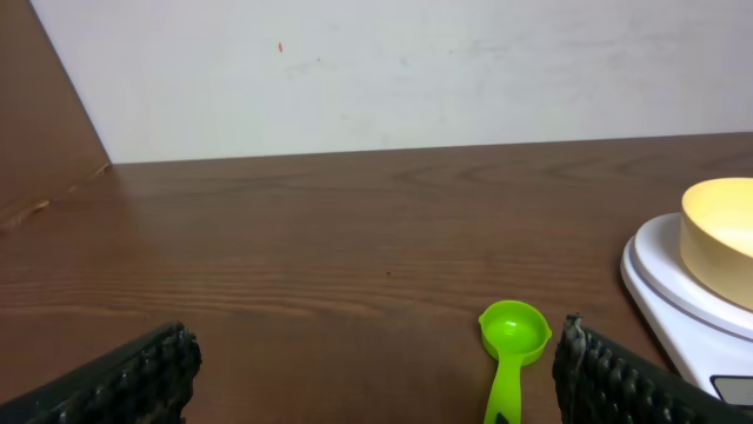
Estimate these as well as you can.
The approach depth from the fingertips to the scale near (x=701, y=325) is about 0.126 m.
From the viewpoint of this photo, the pale-yellow bowl near (x=718, y=200) is 0.295 m away.
The TCP must translate sideways to align with the scale near (x=701, y=325), by 0.219 m to the right.
Distance from the fingertips to the scoop near (x=515, y=333): 0.216 m.
The left/right gap between the gripper fingers and the pale-yellow bowl near (x=718, y=200) measures 0.265 m to the right.
